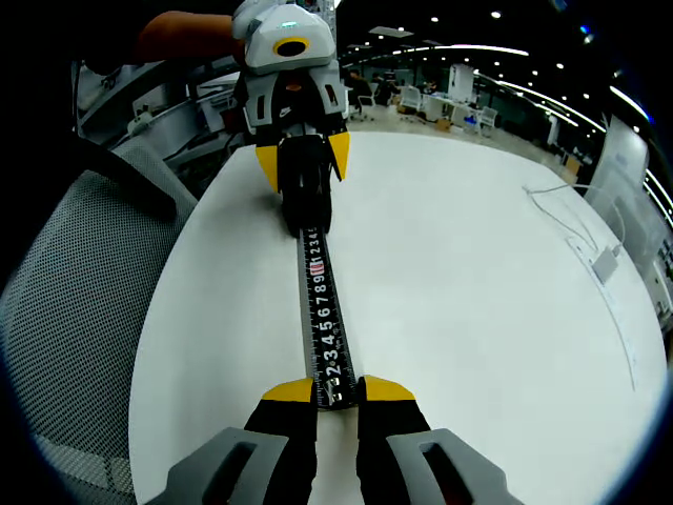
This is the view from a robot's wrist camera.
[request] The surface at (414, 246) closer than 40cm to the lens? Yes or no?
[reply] Yes
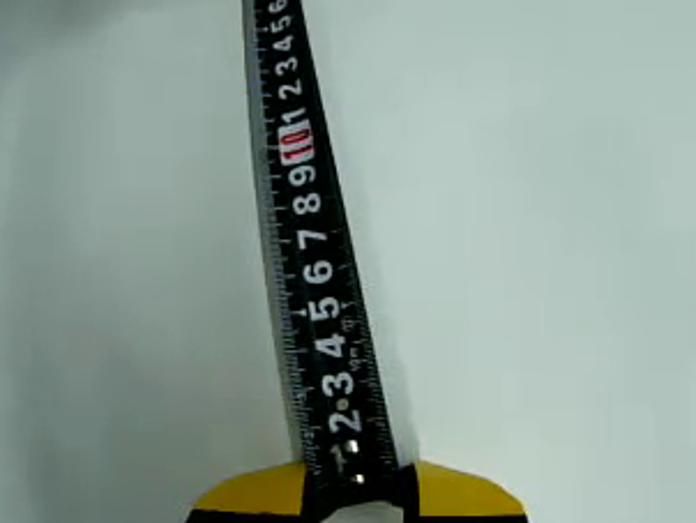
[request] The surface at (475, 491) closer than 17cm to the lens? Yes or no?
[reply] Yes
